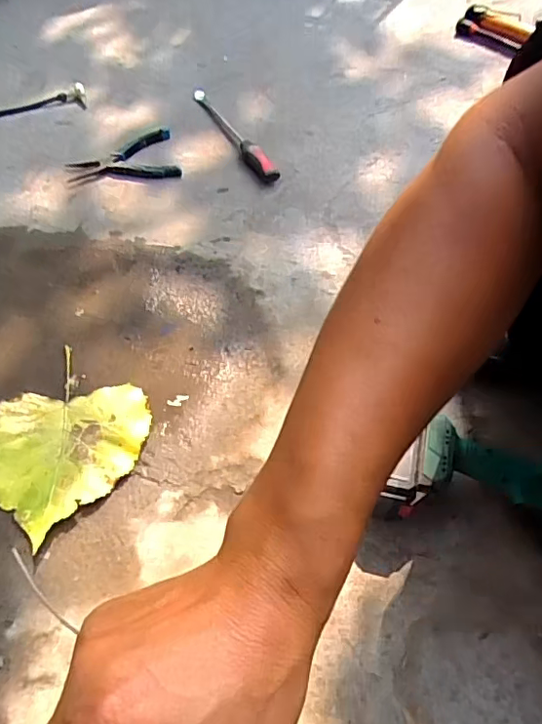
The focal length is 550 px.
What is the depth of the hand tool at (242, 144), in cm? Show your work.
Edges: (195, 89), (275, 182)
True size parallel to the image plane ≈ 21.3 cm
Size in the image = √((275 − 195)² + (182 − 89)²) = 123 px
Distance = focal length × true size / size in the image = 550 × 21.3 / 123 = 95.2 cm
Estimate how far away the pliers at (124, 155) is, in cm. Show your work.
Edges: (68, 182), (182, 172)
True size parallel to the image plane ≈ 19.4 cm
Size in the image = √((182 − 68)² + (182 − 172)²) = 114 px
Distance = focal length × true size / size in the image = 550 × 19.4 / 114 = 93.6 cm
